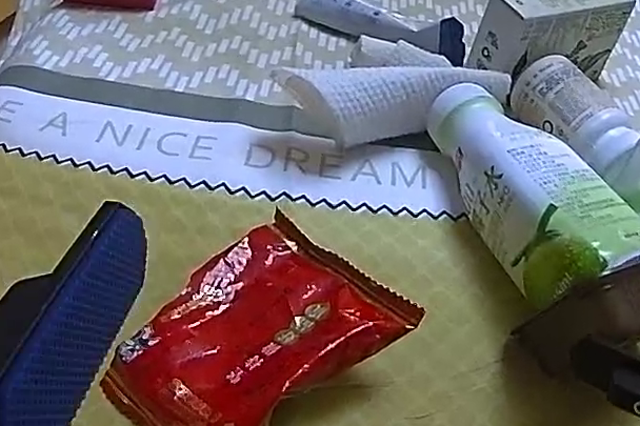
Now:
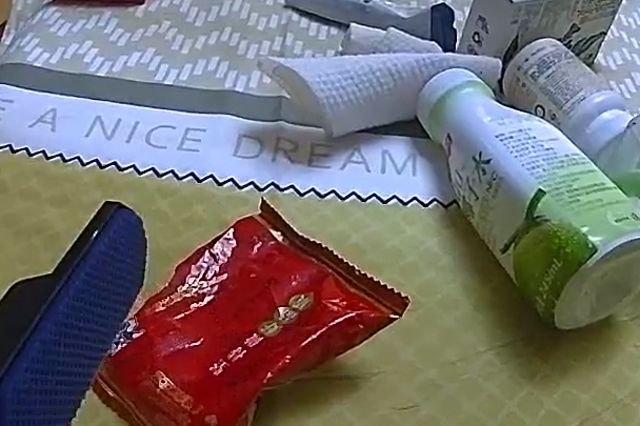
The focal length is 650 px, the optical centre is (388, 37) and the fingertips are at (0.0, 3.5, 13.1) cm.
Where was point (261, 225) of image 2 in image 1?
[276, 235]
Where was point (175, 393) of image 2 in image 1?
[192, 401]
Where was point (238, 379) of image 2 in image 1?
[255, 387]
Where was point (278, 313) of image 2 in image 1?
[295, 323]
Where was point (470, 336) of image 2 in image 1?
[479, 347]
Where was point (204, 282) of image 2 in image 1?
[219, 290]
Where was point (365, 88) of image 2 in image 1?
[379, 101]
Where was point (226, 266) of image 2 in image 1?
[242, 275]
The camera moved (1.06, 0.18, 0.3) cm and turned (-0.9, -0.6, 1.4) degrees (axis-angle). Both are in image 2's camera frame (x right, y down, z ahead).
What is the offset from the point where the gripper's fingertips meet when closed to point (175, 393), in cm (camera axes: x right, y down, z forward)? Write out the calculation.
Same point in image 1: (192, 401)
Lens distortion: too large to triangulate
Depth by eye ≈ 18.0 cm
Right of the camera ≈ -6.9 cm
Down from the camera ≈ 11.6 cm
From the fingertips = (right, down, depth) - fingertips = (-6.9, 11.6, 18.0) - (0.0, 3.5, 13.1) = (-6.9, 8.1, 4.9) cm
Would the fingertips close on that exact spot? no
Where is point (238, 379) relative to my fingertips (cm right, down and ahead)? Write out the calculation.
Same point in image 1: (255, 387)
Lens distortion: too large to triangulate
Depth by eye ≈ 18.6 cm
Right of the camera ≈ -4.9 cm
Down from the camera ≈ 11.1 cm
From the fingertips = (right, down, depth) - fingertips = (-4.9, 11.1, 18.6) - (0.0, 3.5, 13.1) = (-4.9, 7.6, 5.5) cm
Would the fingertips close on that exact spot? no
